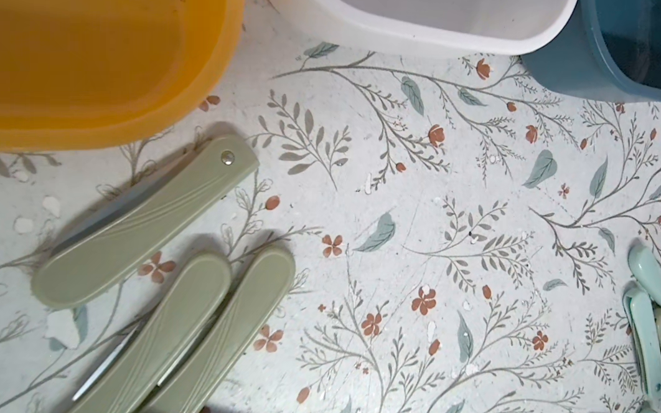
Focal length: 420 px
- I'd like the distance from the camera to the surface at (211, 238).
- Approximately 212 mm
- Say the depth of the surface at (626, 346).
- Approximately 300 mm
- From where the camera stands, is the surface at (91, 263) or the surface at (634, 232) closer?
- The surface at (91, 263)
- Which is farther from the spot the photo was taken from, the surface at (117, 330) or the surface at (452, 170)?
- The surface at (452, 170)
